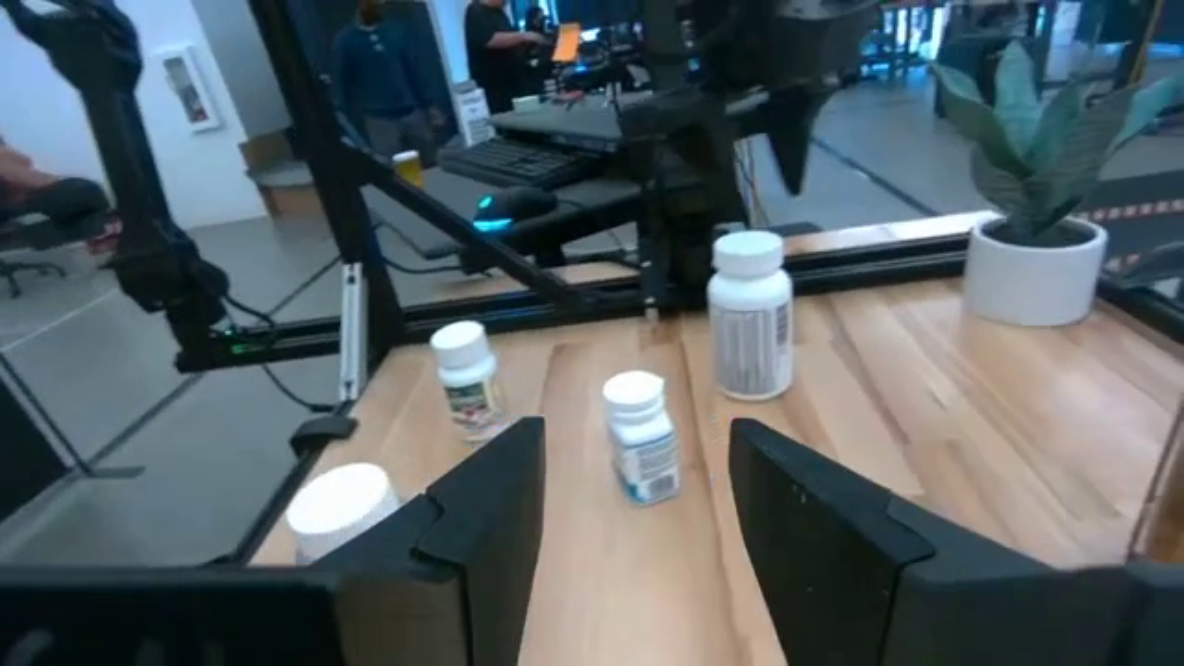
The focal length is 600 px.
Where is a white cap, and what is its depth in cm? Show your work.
Location: (750, 250)
Edge pixels: (713, 254), (783, 254)
Size in pixels = 783 − 713 = 70 px
True size ≈ 5.2 cm
Depth = focal length × true size ÷ size in pixels = 600 × 5.2 ÷ 70 = 44.6 cm
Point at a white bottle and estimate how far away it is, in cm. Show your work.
Location: (750, 287)
Edge pixels: (748, 231), (753, 400)
Size in pixels = √((753 − 748)² + (400 − 231)²) = 169 px
True size ≈ 13.8 cm
Depth = focal length × true size ÷ size in pixels = 600 × 13.8 ÷ 169 = 49.0 cm
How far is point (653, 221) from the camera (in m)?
0.64
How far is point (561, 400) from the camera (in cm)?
54.8
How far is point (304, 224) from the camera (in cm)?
470.8
